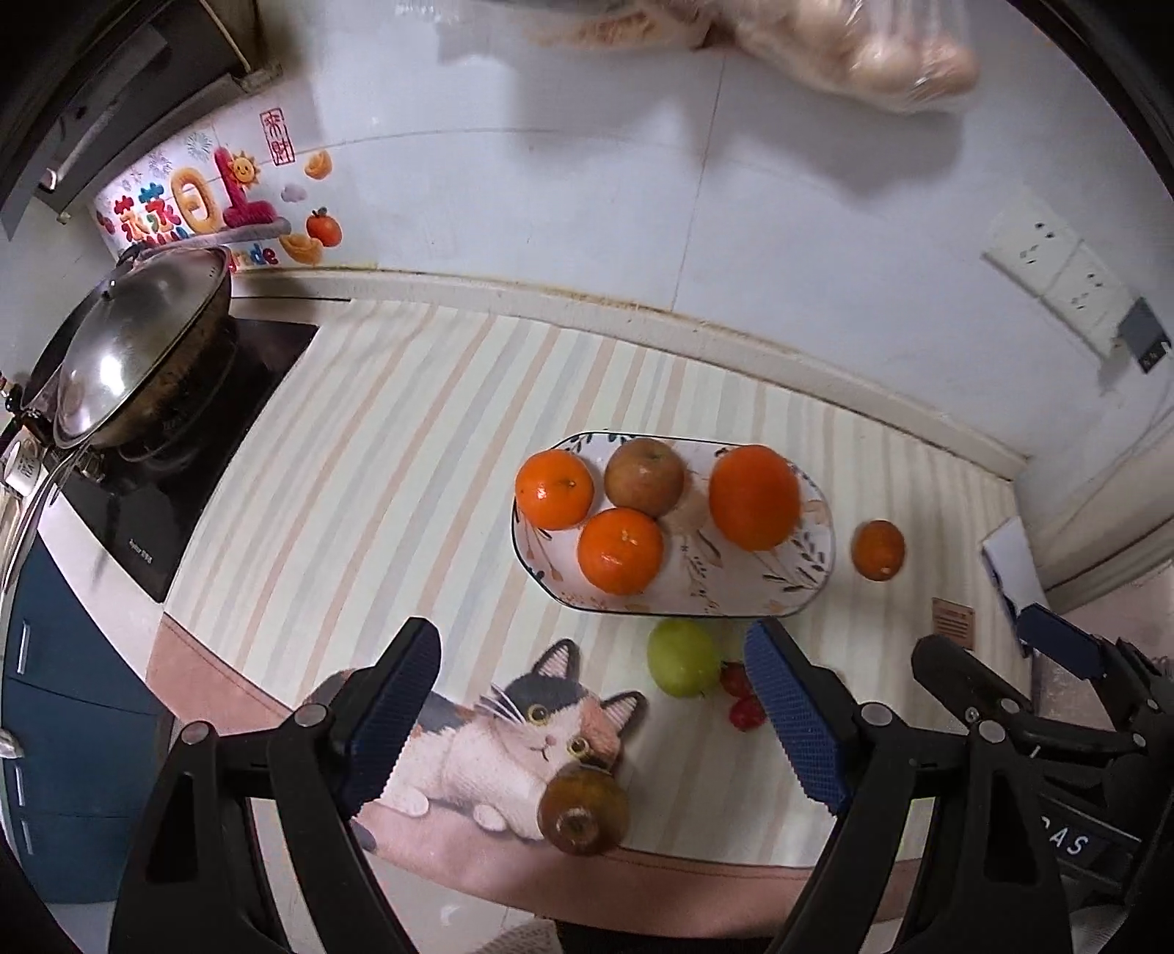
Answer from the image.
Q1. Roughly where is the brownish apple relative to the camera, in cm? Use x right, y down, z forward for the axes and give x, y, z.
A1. (4.1, -1.4, 33.4)

